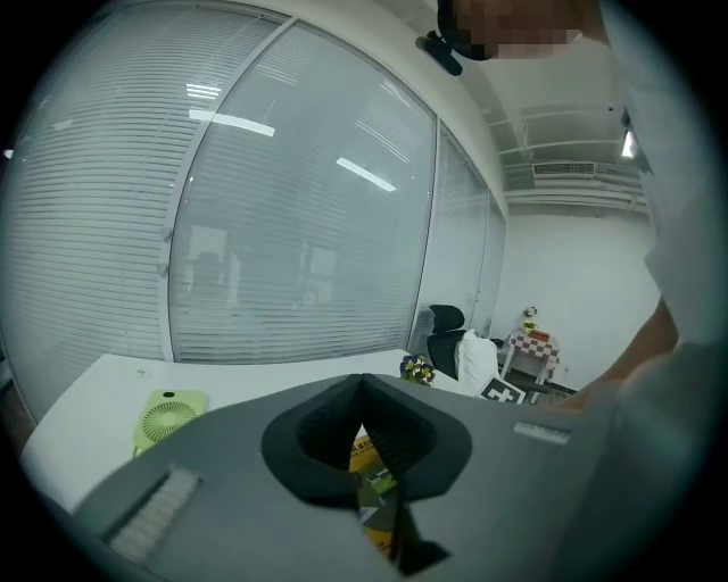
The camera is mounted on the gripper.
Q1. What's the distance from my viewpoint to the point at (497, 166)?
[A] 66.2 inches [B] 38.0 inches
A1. [A]

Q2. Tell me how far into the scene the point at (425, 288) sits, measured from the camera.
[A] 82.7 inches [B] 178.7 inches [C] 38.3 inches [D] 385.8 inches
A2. [C]

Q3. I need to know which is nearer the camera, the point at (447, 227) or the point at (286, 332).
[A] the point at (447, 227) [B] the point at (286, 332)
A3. [B]

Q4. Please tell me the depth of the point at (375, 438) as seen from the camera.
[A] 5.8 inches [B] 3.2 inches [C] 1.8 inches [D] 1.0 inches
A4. [B]

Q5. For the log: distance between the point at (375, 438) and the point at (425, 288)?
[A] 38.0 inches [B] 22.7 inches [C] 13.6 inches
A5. [A]

